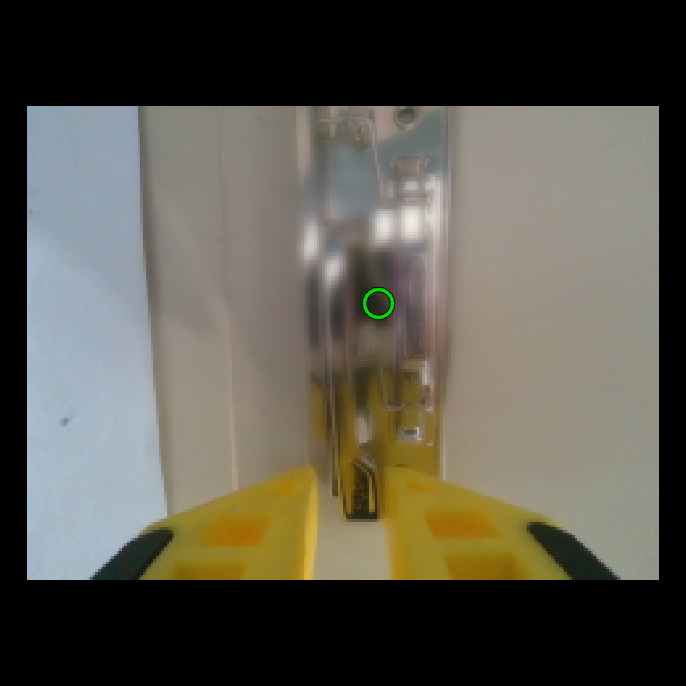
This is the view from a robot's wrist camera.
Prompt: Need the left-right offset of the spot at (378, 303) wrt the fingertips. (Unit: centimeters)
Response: 0.7 centimeters to the right

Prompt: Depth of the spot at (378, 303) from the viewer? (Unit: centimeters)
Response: 9.3 centimeters

